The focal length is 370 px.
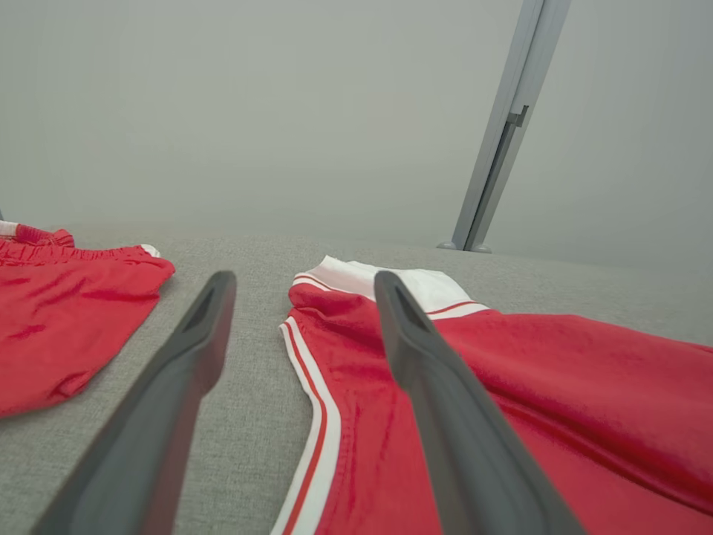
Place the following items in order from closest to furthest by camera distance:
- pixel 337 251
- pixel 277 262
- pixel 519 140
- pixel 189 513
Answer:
pixel 189 513
pixel 277 262
pixel 337 251
pixel 519 140

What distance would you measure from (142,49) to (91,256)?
460 millimetres

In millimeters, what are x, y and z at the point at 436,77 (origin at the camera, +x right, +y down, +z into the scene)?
(128, -305, 589)

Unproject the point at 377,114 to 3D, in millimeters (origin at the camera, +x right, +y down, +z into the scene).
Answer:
(36, -258, 614)

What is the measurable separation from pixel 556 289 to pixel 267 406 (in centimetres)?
30.7

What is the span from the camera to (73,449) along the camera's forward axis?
0.545 ft

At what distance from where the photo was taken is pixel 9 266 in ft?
0.83

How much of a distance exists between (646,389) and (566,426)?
5.3cm

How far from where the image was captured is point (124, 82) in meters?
0.56

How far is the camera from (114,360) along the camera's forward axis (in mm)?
215

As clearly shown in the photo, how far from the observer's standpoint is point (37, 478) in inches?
6.00

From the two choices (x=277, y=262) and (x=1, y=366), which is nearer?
(x=1, y=366)

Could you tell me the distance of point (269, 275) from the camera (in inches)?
12.79

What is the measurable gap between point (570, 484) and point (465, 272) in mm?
221

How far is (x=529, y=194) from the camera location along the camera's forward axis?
2.292 ft

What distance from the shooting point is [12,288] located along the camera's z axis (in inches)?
8.52

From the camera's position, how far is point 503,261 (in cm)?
42.6

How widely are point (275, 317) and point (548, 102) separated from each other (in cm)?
59.6

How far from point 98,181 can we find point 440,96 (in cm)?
65.2

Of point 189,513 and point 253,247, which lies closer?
point 189,513

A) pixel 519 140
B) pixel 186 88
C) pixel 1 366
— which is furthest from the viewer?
pixel 519 140

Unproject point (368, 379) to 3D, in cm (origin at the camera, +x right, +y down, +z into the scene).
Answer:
(0.7, 7.0, 23.0)

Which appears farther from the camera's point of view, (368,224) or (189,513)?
(368,224)
